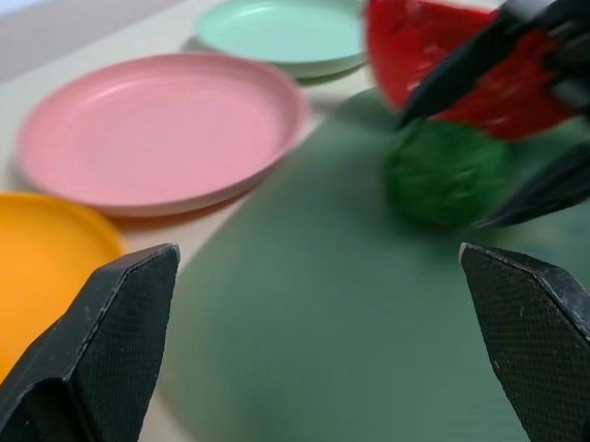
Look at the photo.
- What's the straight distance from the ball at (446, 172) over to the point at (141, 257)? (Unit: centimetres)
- 15.2 centimeters.
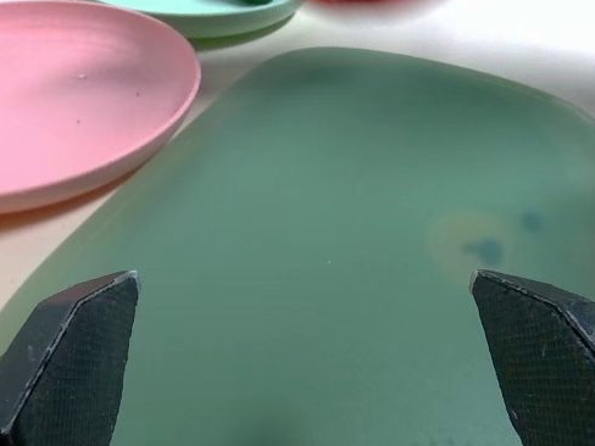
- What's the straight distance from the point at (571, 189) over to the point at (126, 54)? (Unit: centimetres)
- 26.1 centimeters.
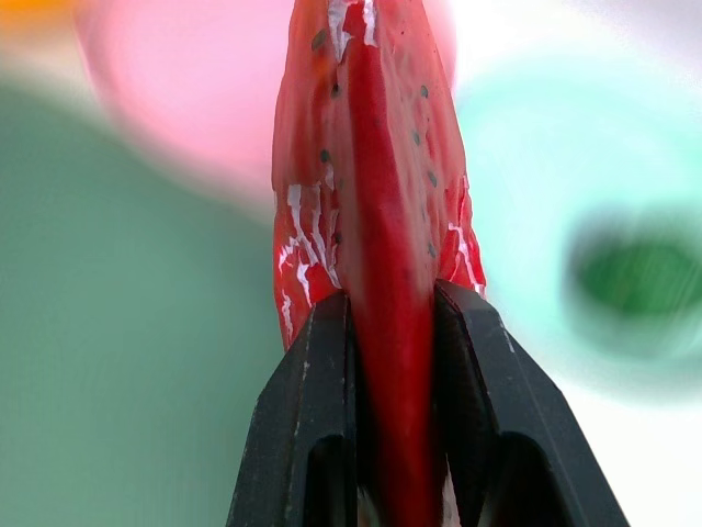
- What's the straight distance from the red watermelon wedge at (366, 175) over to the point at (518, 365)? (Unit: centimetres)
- 3.7 centimeters.
